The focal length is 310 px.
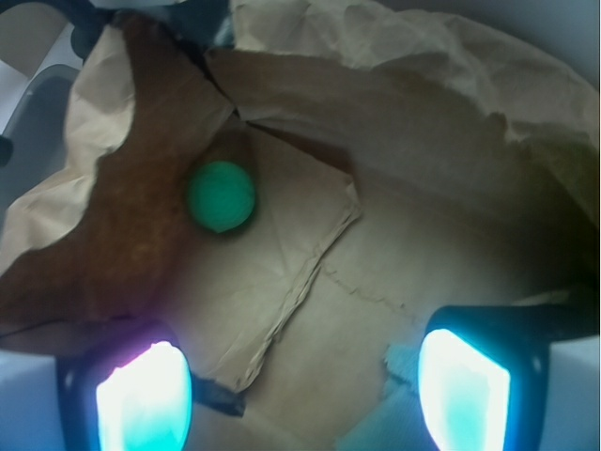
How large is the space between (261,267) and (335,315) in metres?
0.058

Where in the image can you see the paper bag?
(423, 123)

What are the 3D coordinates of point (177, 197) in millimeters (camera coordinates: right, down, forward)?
(-76, -22, 216)

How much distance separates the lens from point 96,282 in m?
0.175

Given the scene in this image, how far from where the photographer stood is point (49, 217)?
10.1cm

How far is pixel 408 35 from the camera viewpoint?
0.085 m

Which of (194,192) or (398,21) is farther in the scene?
(194,192)

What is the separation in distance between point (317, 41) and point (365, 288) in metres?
0.147

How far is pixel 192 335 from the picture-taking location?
0.677 feet

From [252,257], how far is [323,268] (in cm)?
4.9

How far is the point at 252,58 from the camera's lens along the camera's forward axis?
0.478ft

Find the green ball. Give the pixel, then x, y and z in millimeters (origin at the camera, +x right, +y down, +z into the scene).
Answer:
(221, 196), at (-40, -20, 192)

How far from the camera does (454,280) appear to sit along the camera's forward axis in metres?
0.187

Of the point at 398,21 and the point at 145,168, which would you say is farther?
the point at 145,168

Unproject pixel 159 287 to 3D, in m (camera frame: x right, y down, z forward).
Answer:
(-0.090, 0.042, 0.219)

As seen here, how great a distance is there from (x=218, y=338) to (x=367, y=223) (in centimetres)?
12.4

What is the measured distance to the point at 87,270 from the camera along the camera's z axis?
0.546 feet

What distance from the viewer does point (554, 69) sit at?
0.085 m
